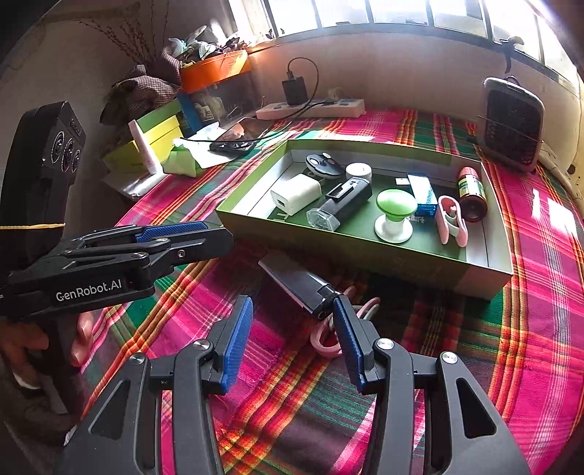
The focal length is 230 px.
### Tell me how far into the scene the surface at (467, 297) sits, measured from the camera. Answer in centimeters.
12.3 cm or so.

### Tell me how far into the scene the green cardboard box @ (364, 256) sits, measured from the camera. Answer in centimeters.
14.8 cm or so.

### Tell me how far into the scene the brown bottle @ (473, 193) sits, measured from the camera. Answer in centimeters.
14.4 cm or so.

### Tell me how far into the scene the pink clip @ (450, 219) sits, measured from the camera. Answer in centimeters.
15.6 cm or so.

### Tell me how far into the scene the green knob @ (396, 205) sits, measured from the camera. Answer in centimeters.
15.5 cm or so.

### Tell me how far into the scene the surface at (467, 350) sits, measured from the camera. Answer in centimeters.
10.1 cm or so.

